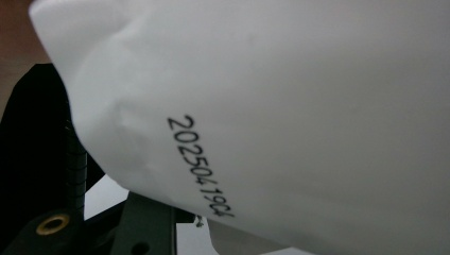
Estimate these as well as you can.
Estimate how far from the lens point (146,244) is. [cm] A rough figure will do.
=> I'd estimate 6 centimeters.
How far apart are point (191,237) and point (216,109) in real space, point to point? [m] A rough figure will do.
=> Estimated: 0.20 meters.
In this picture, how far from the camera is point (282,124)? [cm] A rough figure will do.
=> Estimated at 5 centimeters.
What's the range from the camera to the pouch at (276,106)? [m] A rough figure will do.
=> It's roughly 0.05 meters from the lens.
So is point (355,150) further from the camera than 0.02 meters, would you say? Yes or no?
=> Yes
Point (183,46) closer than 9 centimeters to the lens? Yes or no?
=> Yes
